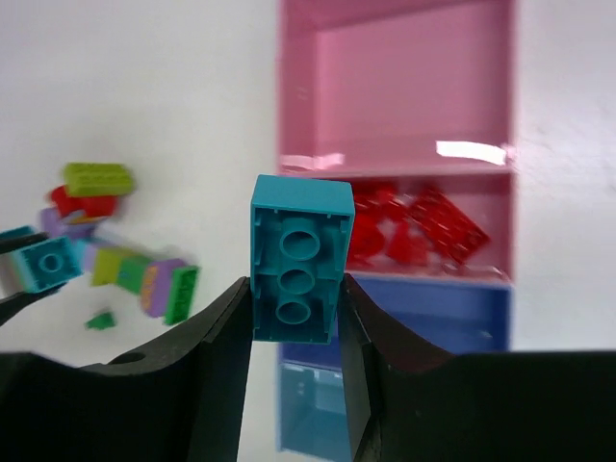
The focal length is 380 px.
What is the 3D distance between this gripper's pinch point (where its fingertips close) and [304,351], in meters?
0.186

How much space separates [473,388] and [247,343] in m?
0.100

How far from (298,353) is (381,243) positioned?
115 millimetres

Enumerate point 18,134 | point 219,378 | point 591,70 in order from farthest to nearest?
point 18,134, point 591,70, point 219,378

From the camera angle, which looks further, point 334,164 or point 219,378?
point 334,164

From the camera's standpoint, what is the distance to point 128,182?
1.430 ft

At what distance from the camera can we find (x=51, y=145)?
1.667 ft

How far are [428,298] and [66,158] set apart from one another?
483 mm

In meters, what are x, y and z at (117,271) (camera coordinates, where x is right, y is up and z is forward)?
(-0.217, -0.043, 0.428)

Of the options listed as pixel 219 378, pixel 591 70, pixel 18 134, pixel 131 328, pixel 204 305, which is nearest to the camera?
pixel 219 378

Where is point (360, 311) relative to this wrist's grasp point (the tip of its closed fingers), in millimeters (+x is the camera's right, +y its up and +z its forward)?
(19, -1, -48)

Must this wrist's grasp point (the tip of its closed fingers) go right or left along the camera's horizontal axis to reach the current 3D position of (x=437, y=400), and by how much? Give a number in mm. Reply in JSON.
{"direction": "right", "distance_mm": 19}

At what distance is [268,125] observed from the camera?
1.249 feet

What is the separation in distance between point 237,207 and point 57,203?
208 millimetres

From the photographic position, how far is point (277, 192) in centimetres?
12.0

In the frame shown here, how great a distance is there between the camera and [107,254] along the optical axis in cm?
43.3

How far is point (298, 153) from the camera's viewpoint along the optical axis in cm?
32.5

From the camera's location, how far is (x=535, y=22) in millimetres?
288

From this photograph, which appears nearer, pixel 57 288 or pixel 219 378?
pixel 219 378

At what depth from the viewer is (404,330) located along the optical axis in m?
0.089

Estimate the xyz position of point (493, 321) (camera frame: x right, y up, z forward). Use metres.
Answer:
(0.148, -0.071, 0.304)

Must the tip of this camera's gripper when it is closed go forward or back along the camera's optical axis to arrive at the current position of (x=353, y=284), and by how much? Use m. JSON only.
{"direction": "back", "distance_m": 0.022}

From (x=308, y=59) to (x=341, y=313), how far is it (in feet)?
0.911

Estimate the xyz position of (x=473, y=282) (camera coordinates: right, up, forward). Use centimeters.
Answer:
(12.7, -3.8, 29.4)

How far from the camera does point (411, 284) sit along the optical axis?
32.9 cm

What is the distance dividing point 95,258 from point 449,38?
0.431 meters

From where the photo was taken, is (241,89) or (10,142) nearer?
(241,89)
